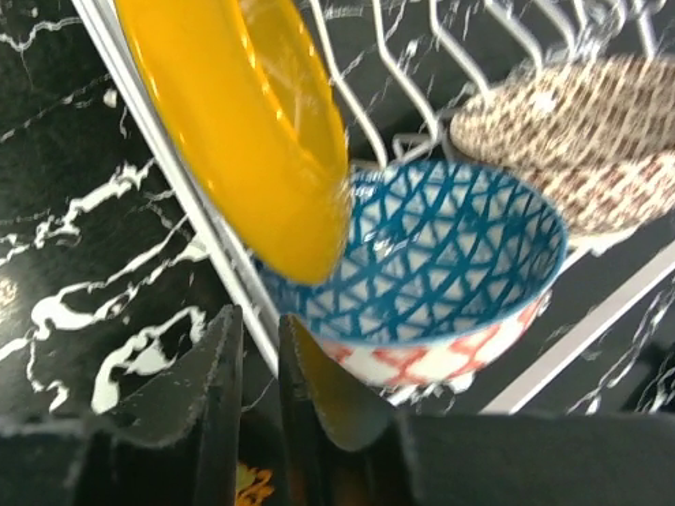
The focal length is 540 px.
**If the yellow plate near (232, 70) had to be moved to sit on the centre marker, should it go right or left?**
right

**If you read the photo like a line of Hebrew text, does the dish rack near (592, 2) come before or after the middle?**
before

